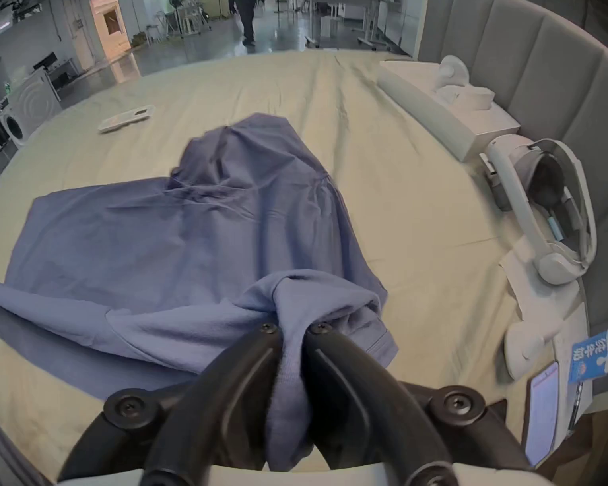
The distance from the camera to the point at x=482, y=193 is 278 mm.
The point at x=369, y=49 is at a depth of 2084 mm.
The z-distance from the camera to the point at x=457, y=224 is 251 mm.
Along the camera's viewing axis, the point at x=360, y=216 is 253 mm out.
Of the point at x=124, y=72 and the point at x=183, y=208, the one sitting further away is the point at x=124, y=72.
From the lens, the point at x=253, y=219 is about 246 mm away.
